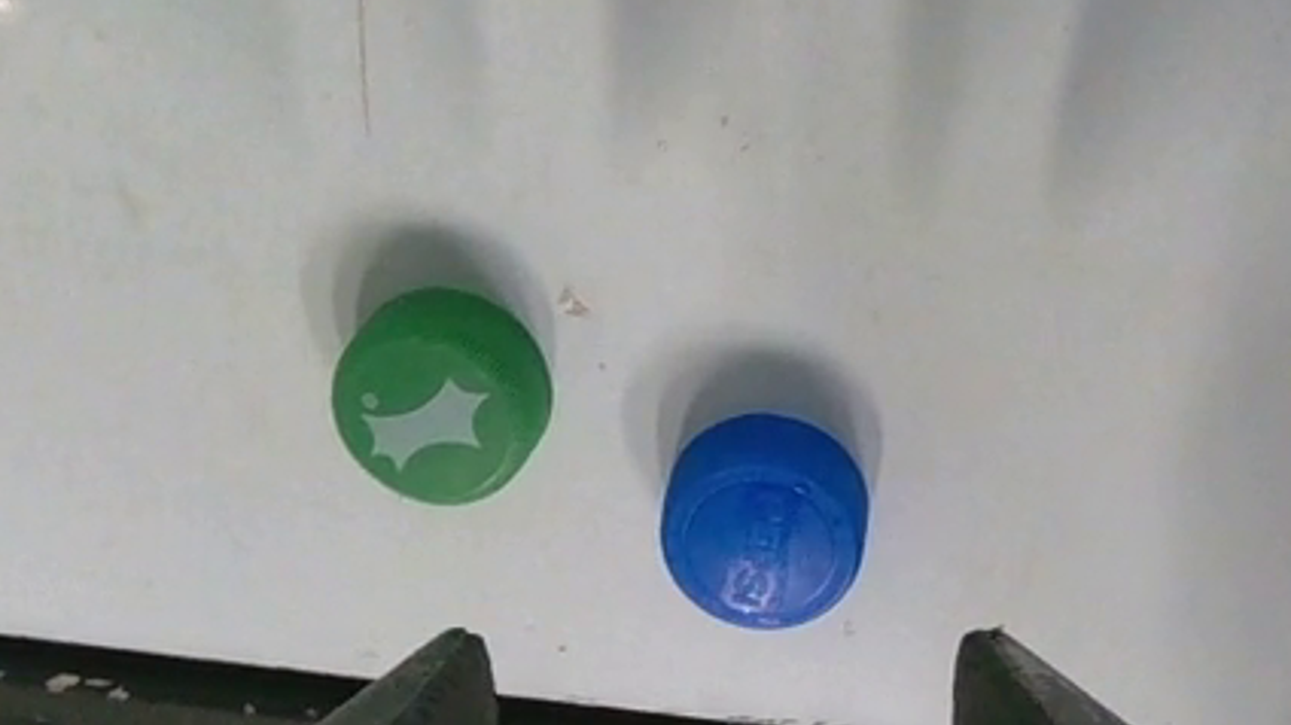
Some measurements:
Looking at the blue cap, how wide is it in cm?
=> 2.8
